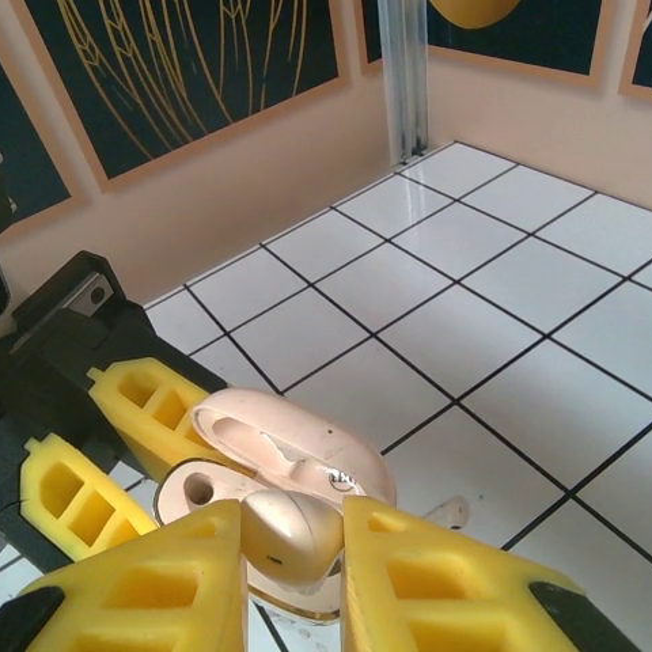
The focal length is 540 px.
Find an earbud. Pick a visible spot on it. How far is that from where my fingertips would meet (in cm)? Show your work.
Where the fingertips would meet: at (291, 529), depth ≈ 9.3 cm
Earbud: at (290, 530), depth ≈ 8.3 cm
Ahead = object depth − fingertip depth = 8.3 − 9.3 = -1.0 cm
Right of the fingertips ≈ 0.0 cm
Down from the fingertips ≈ -0.4 cm
Total distance = √(ahead² + right² + down²) = √((-1.0)² + 0.0² + (-0.4)²) = 1.1 cm
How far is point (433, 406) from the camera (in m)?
0.41
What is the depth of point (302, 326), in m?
0.51
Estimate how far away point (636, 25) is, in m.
0.45
